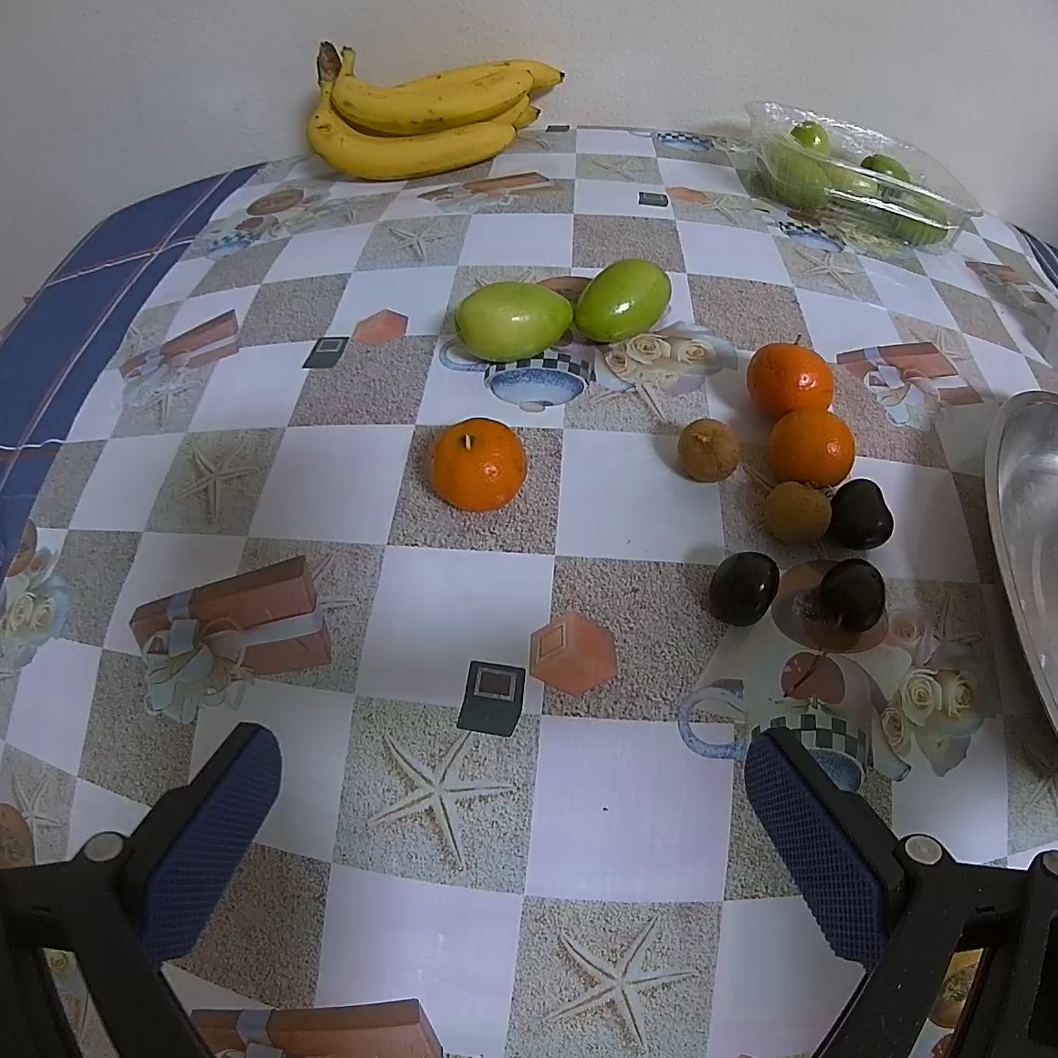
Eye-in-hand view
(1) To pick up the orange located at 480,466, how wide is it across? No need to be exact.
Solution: The orange located at 480,466 has a width of 3 cm.
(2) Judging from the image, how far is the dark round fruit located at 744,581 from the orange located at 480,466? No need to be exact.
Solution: Going straight from the dark round fruit located at 744,581 to the orange located at 480,466 covers 10 cm.
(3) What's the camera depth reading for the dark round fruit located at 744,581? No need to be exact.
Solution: The dark round fruit located at 744,581 lies at roughly 18 cm from the camera.
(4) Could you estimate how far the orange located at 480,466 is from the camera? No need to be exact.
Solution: The distance between the lens and the orange located at 480,466 is 20 cm.
